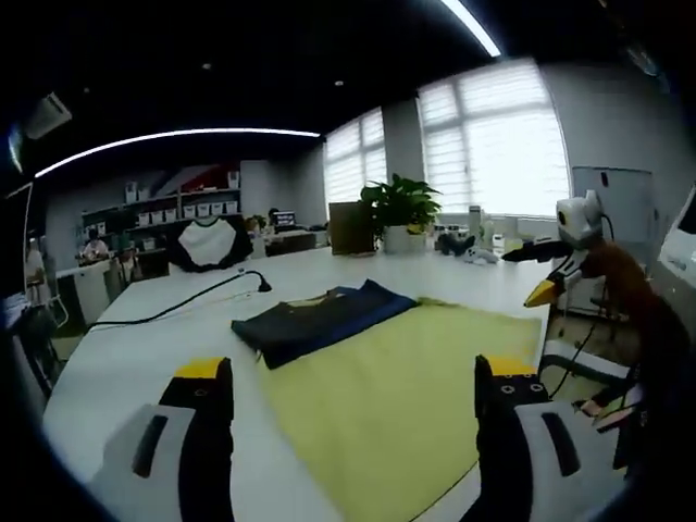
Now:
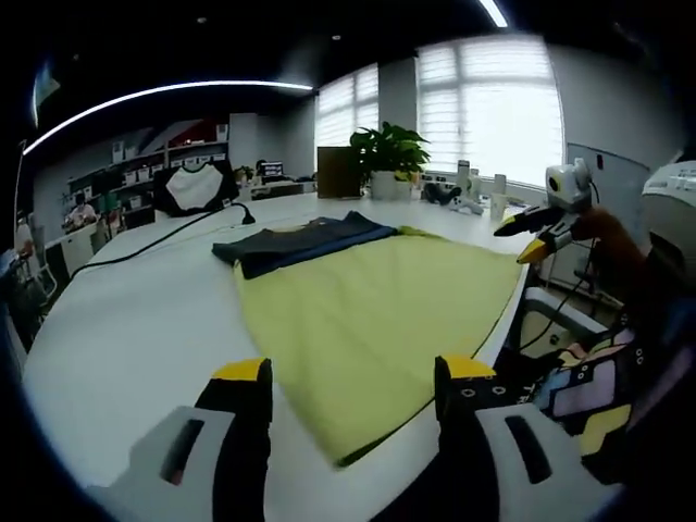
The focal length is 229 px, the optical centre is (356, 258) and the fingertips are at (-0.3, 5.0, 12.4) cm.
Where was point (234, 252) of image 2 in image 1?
[255, 338]
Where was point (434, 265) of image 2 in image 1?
[454, 345]
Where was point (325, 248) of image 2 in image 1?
[346, 330]
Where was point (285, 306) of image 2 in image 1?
[312, 403]
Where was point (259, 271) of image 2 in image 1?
[282, 360]
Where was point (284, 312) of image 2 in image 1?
[311, 411]
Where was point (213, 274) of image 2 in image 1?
[234, 355]
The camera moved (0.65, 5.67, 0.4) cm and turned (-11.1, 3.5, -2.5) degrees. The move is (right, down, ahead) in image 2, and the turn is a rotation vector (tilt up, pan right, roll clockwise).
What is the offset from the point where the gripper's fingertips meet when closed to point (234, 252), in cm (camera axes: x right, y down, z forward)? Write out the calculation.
Same point in image 1: (255, 338)
Lens distortion: too large to triangulate
Depth by eye ≈ 29.6 cm
Right of the camera ≈ -17.5 cm
Down from the camera ≈ -0.8 cm
From the fingertips = (right, down, depth) - fingertips = (-17.5, -0.8, 29.6) - (-0.3, 5.0, 12.4) = (-17.2, -5.8, 17.2) cm
Between the fingers? no
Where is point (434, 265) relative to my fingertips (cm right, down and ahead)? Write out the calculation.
Same point in image 1: (454, 345)
Lens distortion: too large to triangulate
Depth by eye ≈ 29.8 cm
Right of the camera ≈ 10.6 cm
Down from the camera ≈ 1.1 cm
From the fingertips = (right, down, depth) - fingertips = (10.6, 1.1, 29.8) - (-0.3, 5.0, 12.4) = (10.9, -3.9, 17.4) cm
Between the fingers? no
